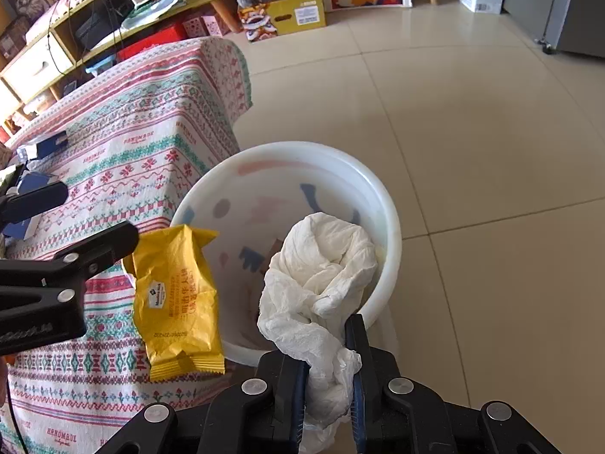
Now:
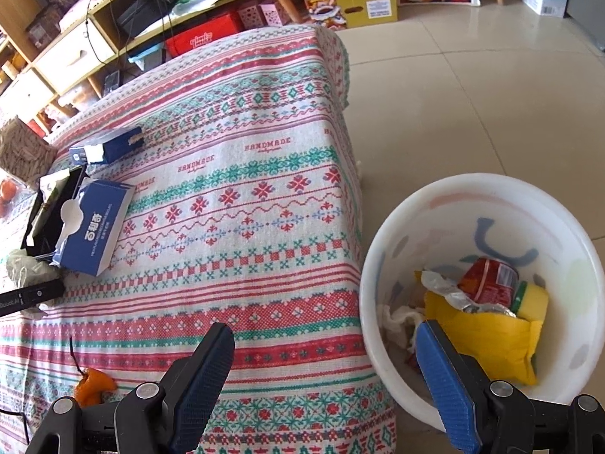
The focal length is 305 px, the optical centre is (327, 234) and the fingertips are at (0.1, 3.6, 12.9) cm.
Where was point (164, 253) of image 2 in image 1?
[65, 220]
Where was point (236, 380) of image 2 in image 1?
[87, 302]
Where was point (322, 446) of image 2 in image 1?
[126, 351]
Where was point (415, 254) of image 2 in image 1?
[254, 220]
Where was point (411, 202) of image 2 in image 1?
[219, 169]
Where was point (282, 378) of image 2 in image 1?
[114, 300]
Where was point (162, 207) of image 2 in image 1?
[70, 188]
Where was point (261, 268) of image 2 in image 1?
[114, 224]
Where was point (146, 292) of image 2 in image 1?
[51, 248]
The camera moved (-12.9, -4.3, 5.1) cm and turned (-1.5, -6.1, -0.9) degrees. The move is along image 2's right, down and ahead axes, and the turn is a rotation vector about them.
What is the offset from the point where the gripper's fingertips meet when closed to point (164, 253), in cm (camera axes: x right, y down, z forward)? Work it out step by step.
Same point in image 1: (65, 220)
Lens distortion: too large to triangulate
Depth by eye ≈ 22.4 cm
Right of the camera ≈ -13.4 cm
Down from the camera ≈ 1.5 cm
Offset = (right, down, depth) - fingertips = (-13.4, 1.5, 22.4) - (0.1, 3.6, 12.9) = (-13.5, -2.1, 9.5) cm
Between the fingers? no
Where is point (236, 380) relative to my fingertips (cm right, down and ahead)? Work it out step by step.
Same point in image 1: (87, 302)
Lens distortion: too large to triangulate
Depth by eye ≈ 17.1 cm
Right of the camera ≈ -5.8 cm
Down from the camera ≈ 9.2 cm
Offset = (right, down, depth) - fingertips = (-5.8, 9.2, 17.1) - (0.1, 3.6, 12.9) = (-5.9, 5.6, 4.2) cm
Between the fingers? no
